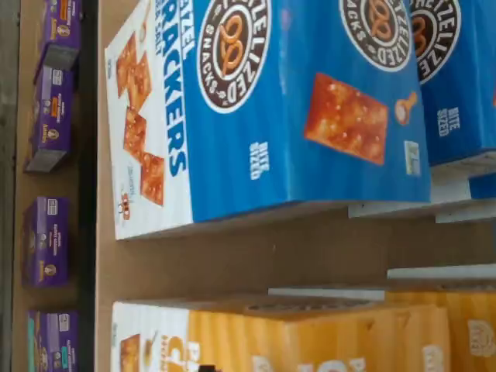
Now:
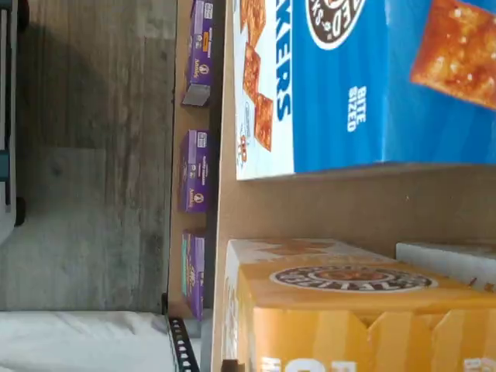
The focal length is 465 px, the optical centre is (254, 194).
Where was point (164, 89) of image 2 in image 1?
[3, 156]
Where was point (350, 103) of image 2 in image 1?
[252, 156]
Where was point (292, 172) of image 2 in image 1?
[190, 222]
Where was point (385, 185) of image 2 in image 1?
[255, 237]
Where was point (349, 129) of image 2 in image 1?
[253, 177]
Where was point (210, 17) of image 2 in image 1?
[59, 83]
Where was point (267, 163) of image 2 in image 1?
[158, 217]
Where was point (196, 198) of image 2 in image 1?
[47, 270]
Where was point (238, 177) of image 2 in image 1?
[118, 237]
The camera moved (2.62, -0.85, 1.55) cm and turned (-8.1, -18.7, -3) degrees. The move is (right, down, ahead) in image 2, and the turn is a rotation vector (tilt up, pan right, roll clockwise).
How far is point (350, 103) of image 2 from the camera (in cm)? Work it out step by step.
In image 1: (252, 156)
Lens distortion: small
Corrected for the turn = (252, 156) rotated by (8.1, 18.7, 3) degrees = (415, 88)
Parallax in x = 415 - 350 = 65 px
Pixels from centre = 415 - 254 = 161 px
Depth = (focal length * move right - pixels from centre * move ahead) / parallax = (465 * 2.62 - 161 * 1.55) / 65 = (1218.3 - 249.55) / 65 = 968.75 / 65 = 14.9 cm
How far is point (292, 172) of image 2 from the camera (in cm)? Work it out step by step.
In image 1: (190, 222)
Lens distortion: small
Corrected for the turn = (190, 222) rotated by (8.1, 18.7, 3) degrees = (344, 156)
Parallax in x = 344 - 292 = 52 px
Pixels from centre = 344 - 254 = 90 px
Depth = (focal length * move right - pixels from centre * move ahead) / parallax = (465 * 2.62 - 90 * 1.55) / 52 = (1218.3 - 139.5) / 52 = 1078.8 / 52 = 20.7 cm
